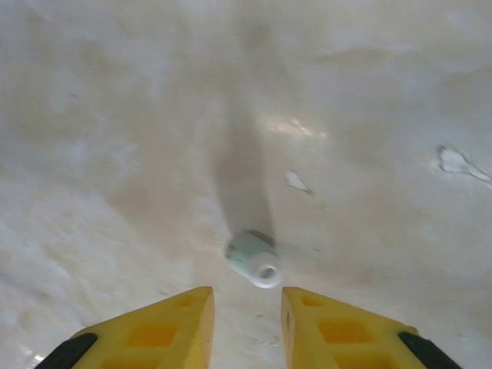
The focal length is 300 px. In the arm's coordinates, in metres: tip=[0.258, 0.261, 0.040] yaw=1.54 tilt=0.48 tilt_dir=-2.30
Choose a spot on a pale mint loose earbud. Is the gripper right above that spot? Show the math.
Pale mint loose earbud: pixel (254, 259)
Going straight down, the gripper lands at: (269, 273)
Error right in the picture ≈ -0.006 m
Error up in the picture ≈ 0.005 m
Picture right, in the arm's axes = (cos(yaw), sin(yaw)) = (cos(1.54), sin(1.54)) = (0.031, 1.000)
Picture up, in the arm's axes = (-sin(yaw), cos(yaw)) = (-1.000, 0.031)
Move = error right × picture right + error up × picture up = -0.006 × (0.031, 1.000) + 0.005 × (-1.000, 0.031) = (-0.005, -0.006) m
Goal = tip + move = (0.258, 0.261) + (-0.005, -0.006) = (0.253, 0.255) m
Length of the move = √((-0.005)² + (-0.006)²) = 0.008 m
Lined up (within 0.02 m)? 0.008 < 0.02, so yes
